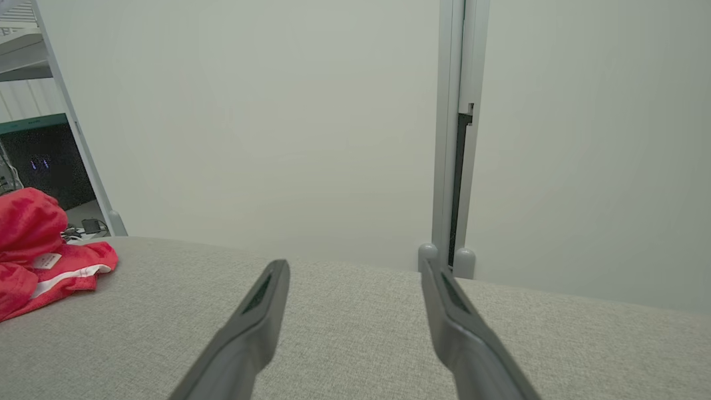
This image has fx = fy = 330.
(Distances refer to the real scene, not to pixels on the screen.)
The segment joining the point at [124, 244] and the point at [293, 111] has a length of 0.37 m.
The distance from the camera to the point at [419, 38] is 0.53 m.
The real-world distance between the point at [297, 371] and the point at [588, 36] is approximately 0.54 m.
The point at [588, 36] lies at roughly 0.45 m from the camera.
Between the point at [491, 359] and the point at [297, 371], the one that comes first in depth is the point at [491, 359].
